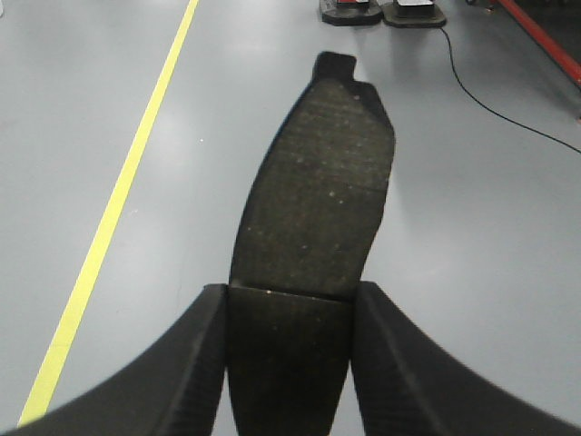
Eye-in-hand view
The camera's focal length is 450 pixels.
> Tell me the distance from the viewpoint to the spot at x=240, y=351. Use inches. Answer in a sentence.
Looking through the camera, the spot at x=240, y=351 is about 4.7 in away.
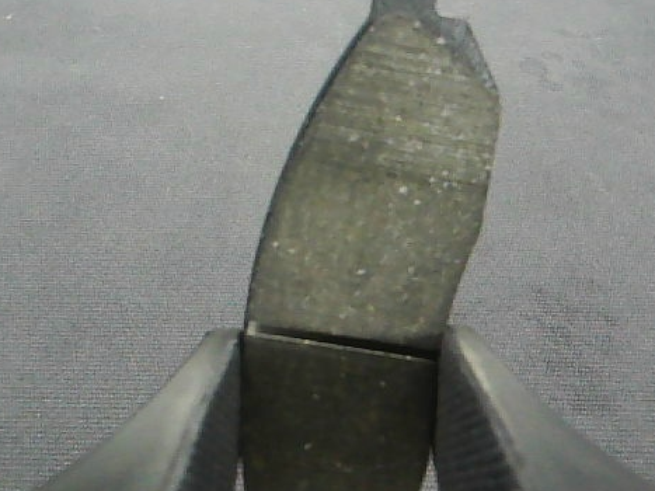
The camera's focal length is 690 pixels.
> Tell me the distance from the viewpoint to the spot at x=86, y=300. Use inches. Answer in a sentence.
Looking through the camera, the spot at x=86, y=300 is about 14.4 in away.
